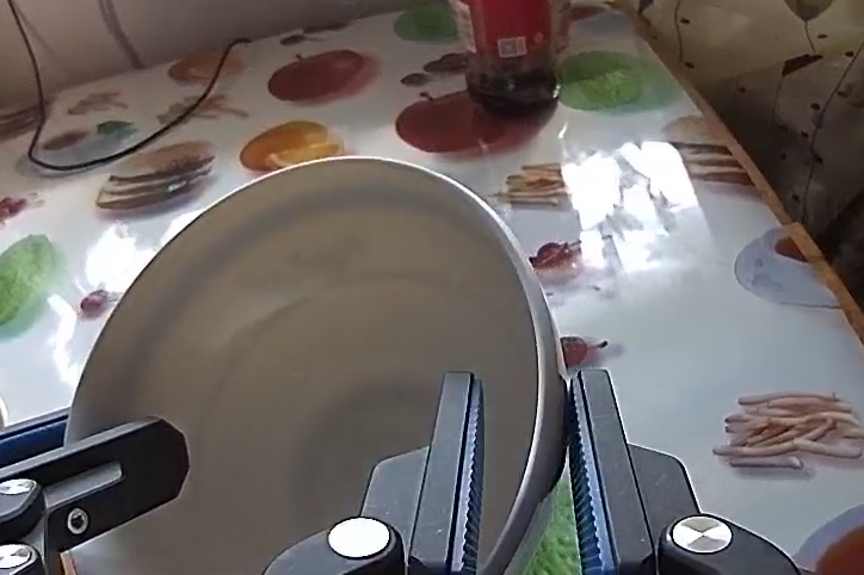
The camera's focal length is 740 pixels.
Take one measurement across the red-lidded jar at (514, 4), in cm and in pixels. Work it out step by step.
True span ≈ 6.2 cm
Edge pixels: (453, 8), (551, 2)
Span in pixels = √((551 - 453)² + (8 - 2)²) = 98 px
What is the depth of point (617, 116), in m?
0.477
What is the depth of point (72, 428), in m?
0.135
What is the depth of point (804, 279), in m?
0.337
